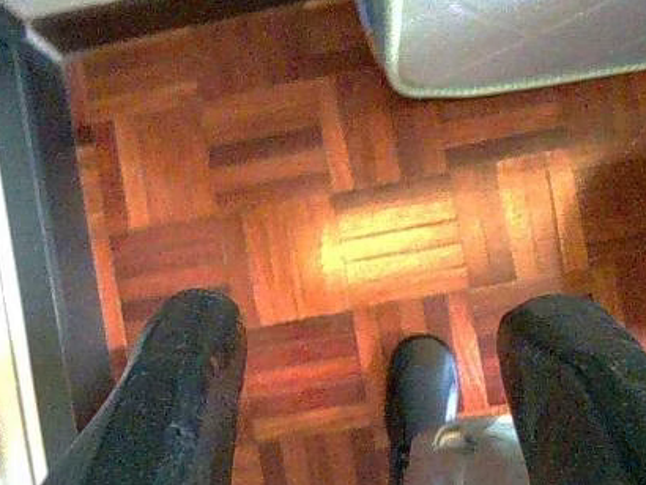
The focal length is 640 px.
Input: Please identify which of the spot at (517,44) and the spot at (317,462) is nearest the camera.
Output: the spot at (517,44)
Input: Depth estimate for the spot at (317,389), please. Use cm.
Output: 66.2 centimetres
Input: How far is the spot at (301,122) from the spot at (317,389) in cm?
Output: 28.5 centimetres
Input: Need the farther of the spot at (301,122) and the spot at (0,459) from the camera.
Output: the spot at (301,122)
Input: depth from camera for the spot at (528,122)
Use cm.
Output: 67.0 centimetres
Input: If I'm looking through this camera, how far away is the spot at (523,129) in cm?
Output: 67.0 centimetres
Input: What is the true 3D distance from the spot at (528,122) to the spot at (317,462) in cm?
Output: 41.9 centimetres
